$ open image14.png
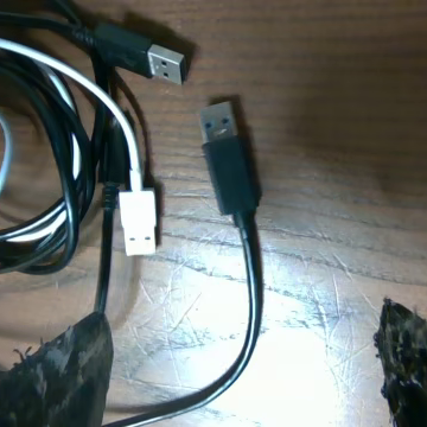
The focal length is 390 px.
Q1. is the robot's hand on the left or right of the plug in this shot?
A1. right

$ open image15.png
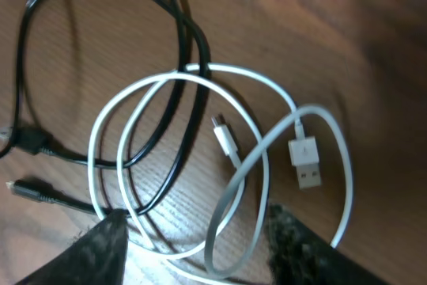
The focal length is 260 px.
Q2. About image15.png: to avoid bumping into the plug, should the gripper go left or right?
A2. left

